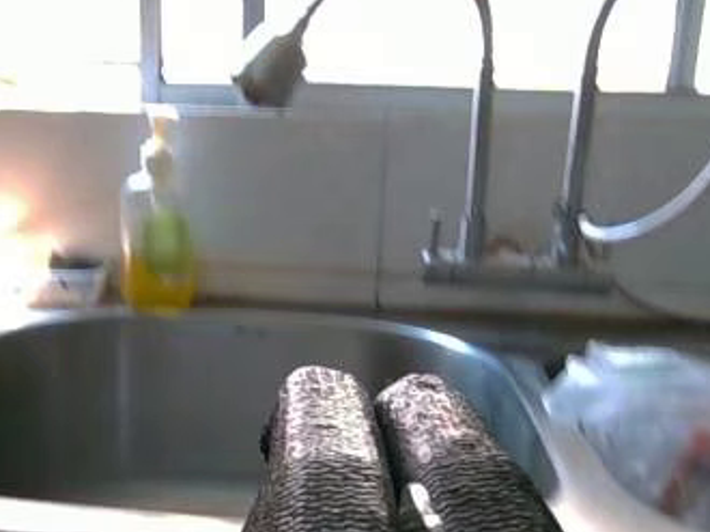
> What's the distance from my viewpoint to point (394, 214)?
86.4cm, roughly.
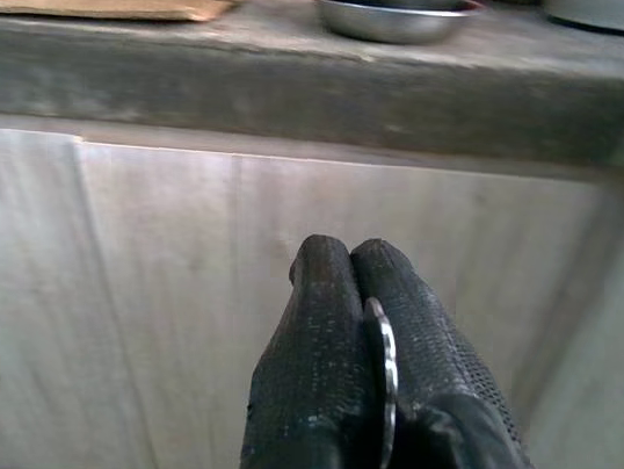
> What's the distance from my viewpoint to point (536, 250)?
45.2cm, roughly.
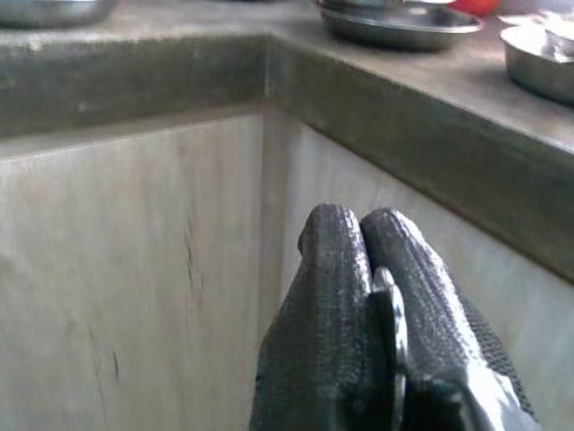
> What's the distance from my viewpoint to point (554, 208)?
27.1cm, roughly.
